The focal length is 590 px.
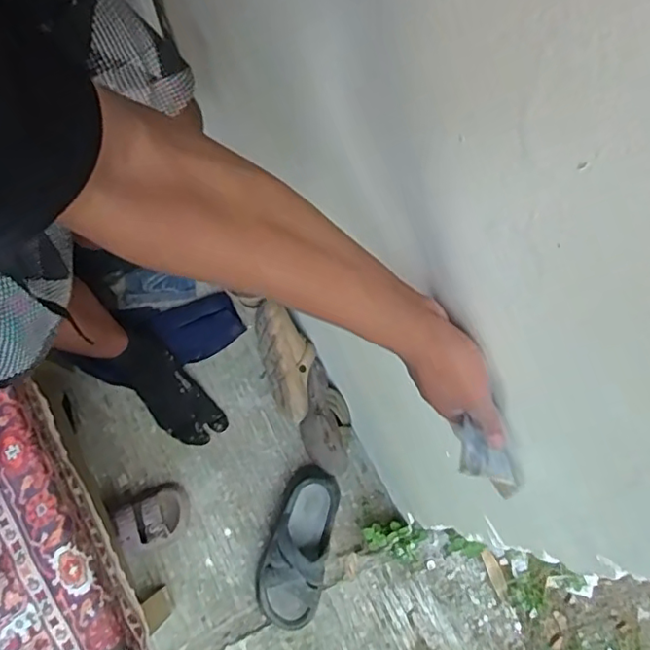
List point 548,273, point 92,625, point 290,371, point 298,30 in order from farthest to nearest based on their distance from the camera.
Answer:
point 290,371 > point 92,625 > point 298,30 > point 548,273

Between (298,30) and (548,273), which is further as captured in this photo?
(298,30)

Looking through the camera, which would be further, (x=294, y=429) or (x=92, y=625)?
(x=294, y=429)

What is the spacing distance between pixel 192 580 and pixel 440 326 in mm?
836

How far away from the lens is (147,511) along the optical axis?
0.991 m

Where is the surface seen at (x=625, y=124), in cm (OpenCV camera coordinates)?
(10.8, -7.3, 21.4)

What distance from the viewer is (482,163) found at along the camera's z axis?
1.011ft

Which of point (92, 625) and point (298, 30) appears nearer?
point (298, 30)

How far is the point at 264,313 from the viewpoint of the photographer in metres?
1.029

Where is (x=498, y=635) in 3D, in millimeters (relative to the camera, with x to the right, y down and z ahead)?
(312, 559, 1064)

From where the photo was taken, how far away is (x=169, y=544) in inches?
40.45

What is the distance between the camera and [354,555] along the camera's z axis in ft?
3.409

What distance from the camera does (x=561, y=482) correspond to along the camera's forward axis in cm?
40.2

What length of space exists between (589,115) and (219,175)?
7.29 inches

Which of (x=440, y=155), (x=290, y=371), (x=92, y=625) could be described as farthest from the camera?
(x=290, y=371)

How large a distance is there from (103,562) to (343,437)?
473 millimetres

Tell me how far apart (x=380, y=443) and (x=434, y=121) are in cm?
68.5

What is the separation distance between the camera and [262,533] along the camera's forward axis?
1.040 meters

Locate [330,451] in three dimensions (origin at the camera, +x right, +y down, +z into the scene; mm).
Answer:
(9, 214, 1007)

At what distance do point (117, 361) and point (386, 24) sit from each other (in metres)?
0.881

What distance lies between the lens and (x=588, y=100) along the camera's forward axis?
22.5 cm

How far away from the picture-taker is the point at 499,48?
0.842 feet

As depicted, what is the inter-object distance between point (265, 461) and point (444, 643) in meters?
0.451
